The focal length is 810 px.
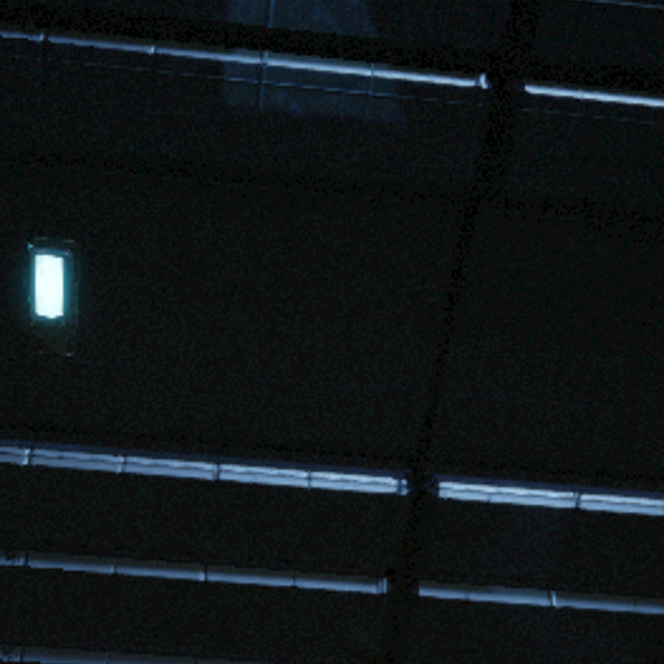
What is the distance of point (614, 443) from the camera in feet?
23.5

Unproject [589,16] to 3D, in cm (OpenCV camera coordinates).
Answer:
(169, -215, 582)

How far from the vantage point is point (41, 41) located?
17.0ft

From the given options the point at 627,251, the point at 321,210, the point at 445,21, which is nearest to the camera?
the point at 445,21

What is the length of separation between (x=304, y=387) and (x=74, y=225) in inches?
87.1

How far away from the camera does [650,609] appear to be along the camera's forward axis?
296 inches

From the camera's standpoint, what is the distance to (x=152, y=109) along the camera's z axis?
547cm

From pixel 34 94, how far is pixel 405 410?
3.75 meters

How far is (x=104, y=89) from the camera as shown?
5366 millimetres

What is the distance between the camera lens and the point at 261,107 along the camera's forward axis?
5.60 m

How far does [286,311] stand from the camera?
632 centimetres

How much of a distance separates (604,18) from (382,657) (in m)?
5.61

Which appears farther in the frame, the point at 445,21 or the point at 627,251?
the point at 627,251

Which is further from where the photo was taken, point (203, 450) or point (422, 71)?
point (203, 450)

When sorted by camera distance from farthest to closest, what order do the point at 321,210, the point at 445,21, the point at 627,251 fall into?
1. the point at 627,251
2. the point at 321,210
3. the point at 445,21

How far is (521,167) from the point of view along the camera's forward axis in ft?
19.9

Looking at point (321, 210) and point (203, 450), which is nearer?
point (321, 210)

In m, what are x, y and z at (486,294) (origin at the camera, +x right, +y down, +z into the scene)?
(1.14, -0.30, 6.56)

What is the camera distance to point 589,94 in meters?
6.01

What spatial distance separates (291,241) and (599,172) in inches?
88.6

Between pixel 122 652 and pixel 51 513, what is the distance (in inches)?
60.4

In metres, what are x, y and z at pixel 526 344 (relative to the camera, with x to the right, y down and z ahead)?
(1.48, 0.10, 6.75)

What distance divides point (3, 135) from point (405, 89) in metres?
2.81
